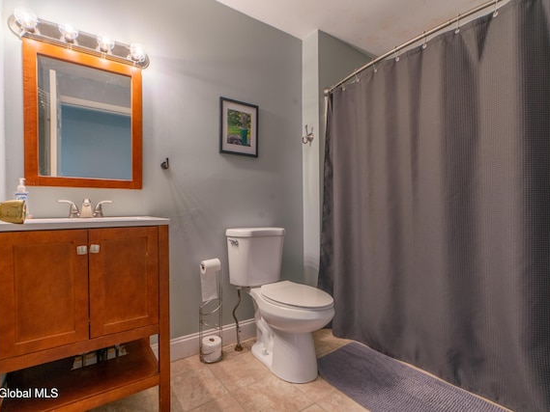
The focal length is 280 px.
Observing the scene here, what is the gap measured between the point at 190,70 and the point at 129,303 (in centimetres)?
138

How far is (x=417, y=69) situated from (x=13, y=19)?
1.99m

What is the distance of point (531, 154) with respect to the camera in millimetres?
1157

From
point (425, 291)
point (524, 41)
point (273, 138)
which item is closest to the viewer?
point (524, 41)

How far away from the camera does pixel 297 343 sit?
146cm

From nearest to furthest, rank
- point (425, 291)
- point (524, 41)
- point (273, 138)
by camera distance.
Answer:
point (524, 41) → point (425, 291) → point (273, 138)

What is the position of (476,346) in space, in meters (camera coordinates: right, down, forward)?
(0.96, 0.67, 1.34)

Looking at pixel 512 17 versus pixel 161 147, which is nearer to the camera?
pixel 512 17

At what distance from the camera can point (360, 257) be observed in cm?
184

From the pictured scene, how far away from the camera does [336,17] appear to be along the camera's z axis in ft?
6.48

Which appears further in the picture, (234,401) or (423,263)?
(423,263)

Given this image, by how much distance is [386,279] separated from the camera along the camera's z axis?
167cm

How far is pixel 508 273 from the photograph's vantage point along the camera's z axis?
3.97 ft

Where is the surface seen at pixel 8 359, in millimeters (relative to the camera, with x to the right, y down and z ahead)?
(-882, 508, 892)

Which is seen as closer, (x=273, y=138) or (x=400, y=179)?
(x=400, y=179)

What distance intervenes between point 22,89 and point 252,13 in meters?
1.46

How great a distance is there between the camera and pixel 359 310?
1.83 m

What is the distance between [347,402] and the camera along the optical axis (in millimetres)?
1300

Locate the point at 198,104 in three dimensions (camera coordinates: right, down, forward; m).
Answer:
(-0.49, -0.64, 1.74)

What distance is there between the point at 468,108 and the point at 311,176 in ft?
3.51

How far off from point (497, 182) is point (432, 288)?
0.61m

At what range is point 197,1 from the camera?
1739 mm

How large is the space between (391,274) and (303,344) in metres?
0.66
